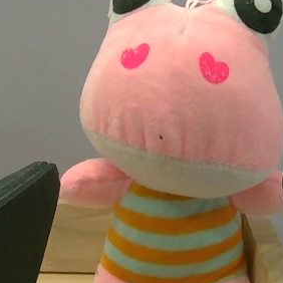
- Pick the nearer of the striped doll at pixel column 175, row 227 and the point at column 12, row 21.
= striped doll at pixel column 175, row 227
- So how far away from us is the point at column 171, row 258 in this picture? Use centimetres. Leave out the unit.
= 21.2
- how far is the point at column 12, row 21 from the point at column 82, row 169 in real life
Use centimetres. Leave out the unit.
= 22.5
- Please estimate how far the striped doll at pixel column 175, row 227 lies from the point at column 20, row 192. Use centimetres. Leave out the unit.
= 10.8
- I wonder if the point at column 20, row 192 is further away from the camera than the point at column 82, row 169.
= Nope
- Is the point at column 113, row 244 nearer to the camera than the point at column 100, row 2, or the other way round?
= point at column 113, row 244
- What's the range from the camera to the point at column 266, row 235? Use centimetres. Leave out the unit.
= 22.8
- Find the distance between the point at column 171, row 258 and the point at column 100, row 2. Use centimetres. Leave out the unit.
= 25.1
